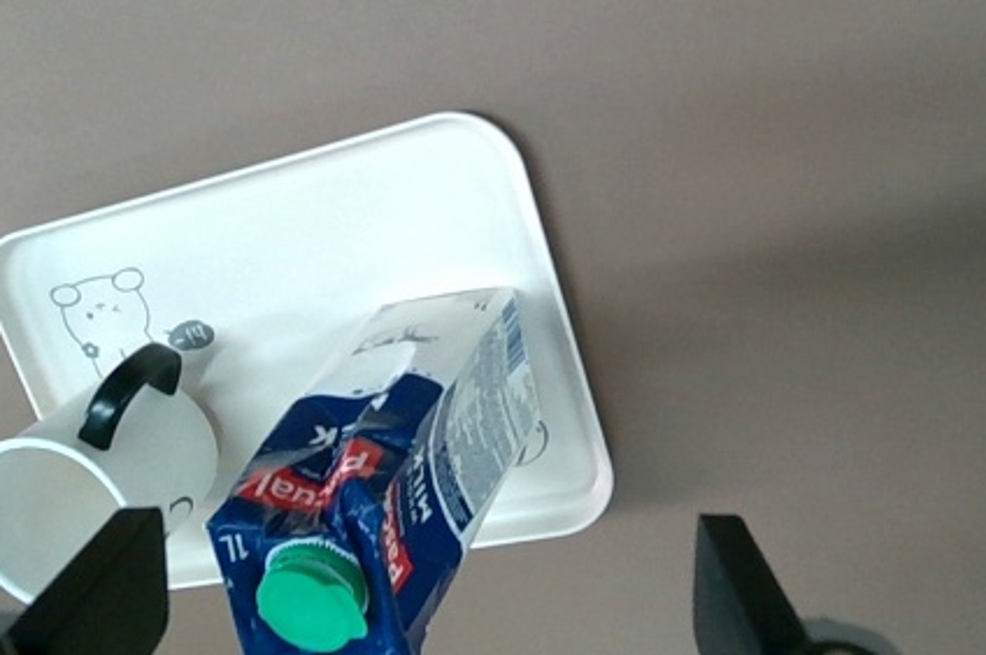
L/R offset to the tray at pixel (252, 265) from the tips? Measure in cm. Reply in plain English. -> The horizontal offset in the image from the tool tip to the tray is 11 cm to the left.
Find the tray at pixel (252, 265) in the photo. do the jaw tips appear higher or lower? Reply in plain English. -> In the photo, the jaw tips appear lower than the tray at pixel (252, 265).
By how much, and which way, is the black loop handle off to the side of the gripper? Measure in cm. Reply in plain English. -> Seen from the wrist camera, the black loop handle is offset from the fingertips by 15 cm to the left.
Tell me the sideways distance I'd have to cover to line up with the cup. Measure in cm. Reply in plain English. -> With respect to the gripper tips, the lateral displacement of the cup is 16 cm to the left.
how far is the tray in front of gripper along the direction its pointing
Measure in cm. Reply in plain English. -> The gripper's remaining advance to be level with the tray is 29 cm.
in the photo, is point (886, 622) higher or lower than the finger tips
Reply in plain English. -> In the photo, point (886, 622) appears lower than the finger tips.
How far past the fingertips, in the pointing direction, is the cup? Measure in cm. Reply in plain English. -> The cup lies ahead of the gripper tips, along the gripper axis, by 25 cm.
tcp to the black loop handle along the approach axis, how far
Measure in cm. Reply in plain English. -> To be level with the black loop handle, the gripper must still advance 27 cm.
